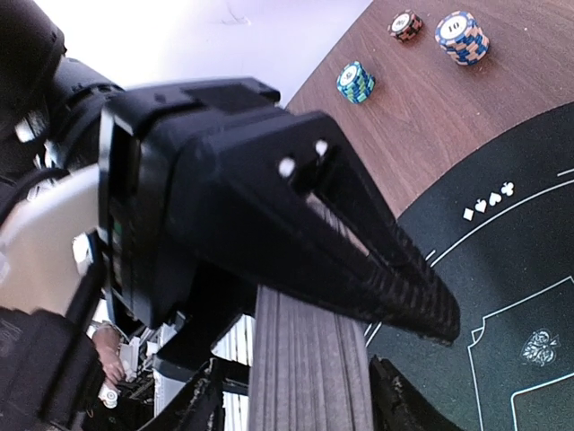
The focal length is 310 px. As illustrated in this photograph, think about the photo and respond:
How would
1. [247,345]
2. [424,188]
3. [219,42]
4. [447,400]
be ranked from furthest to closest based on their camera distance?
1. [219,42]
2. [247,345]
3. [424,188]
4. [447,400]

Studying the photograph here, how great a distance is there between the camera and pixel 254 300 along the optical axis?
5.01 inches

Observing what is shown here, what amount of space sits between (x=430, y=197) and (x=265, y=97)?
0.164 meters

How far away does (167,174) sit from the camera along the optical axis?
0.170 ft

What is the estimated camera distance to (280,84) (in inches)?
20.82

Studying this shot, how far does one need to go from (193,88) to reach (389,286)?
6.7 centimetres

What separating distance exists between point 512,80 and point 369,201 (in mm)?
191

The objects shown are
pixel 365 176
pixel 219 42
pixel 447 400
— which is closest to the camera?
pixel 365 176

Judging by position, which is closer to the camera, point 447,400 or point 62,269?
point 62,269

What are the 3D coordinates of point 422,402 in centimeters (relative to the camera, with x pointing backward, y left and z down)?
(-6.1, -3.3, 4.8)

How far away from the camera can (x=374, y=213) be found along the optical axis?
0.285 ft

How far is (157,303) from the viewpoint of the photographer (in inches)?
3.04

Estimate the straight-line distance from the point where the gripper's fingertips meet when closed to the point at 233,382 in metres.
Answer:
0.023

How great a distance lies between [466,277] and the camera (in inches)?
6.63

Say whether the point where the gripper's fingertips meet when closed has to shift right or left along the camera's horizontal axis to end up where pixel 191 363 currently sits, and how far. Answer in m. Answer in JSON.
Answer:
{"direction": "left", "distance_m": 0.038}

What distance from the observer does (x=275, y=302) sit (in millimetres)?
69

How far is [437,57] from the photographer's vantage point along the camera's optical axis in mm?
242

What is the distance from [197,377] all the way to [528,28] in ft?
0.995

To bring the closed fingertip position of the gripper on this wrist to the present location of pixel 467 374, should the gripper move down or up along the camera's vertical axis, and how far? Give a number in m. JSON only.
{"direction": "down", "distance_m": 0.042}

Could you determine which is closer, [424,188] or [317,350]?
[317,350]

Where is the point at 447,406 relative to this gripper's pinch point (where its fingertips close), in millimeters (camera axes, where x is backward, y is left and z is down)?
(-52, -94, 64)

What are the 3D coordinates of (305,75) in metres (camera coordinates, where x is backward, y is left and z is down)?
(-0.513, -0.025, -0.247)

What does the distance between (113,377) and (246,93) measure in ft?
2.886

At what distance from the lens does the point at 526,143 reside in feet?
0.504

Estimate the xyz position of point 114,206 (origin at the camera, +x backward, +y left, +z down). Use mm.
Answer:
(-66, 43, -2)

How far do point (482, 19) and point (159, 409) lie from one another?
0.939 metres

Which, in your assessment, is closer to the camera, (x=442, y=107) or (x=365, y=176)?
(x=365, y=176)
